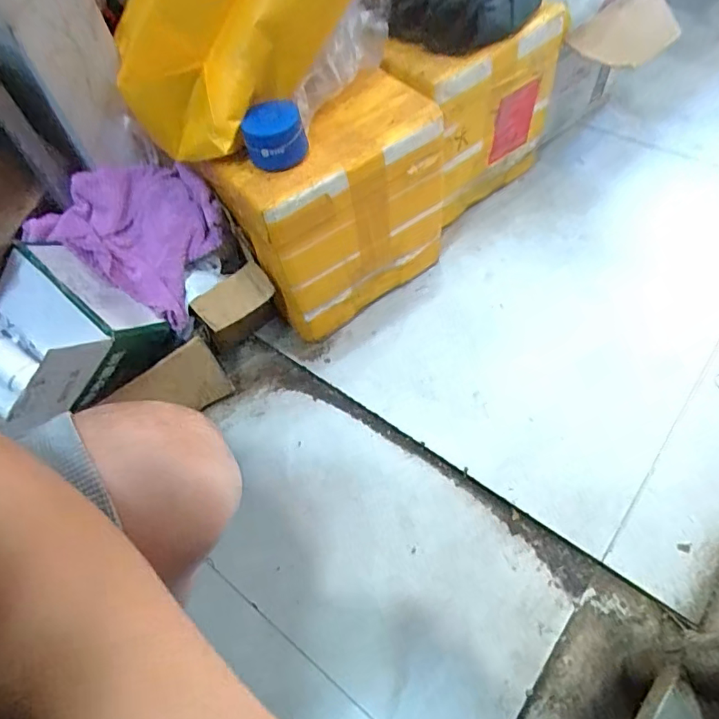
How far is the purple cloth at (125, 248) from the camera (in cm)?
79.1
